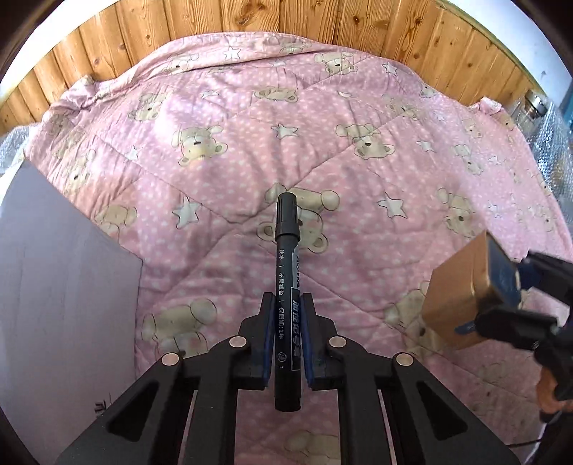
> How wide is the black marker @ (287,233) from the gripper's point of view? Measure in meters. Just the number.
0.012
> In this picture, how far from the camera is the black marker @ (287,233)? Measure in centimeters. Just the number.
13.1
